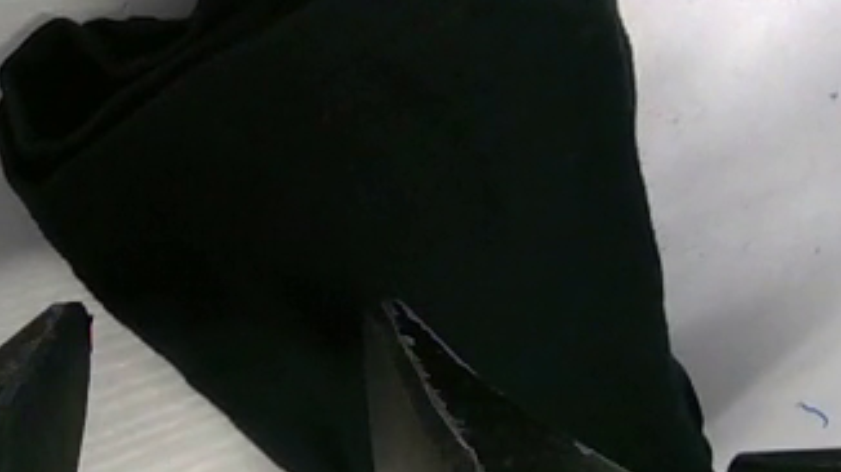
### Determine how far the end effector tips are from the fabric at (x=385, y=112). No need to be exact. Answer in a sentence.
I'd put it at 0.05 meters.

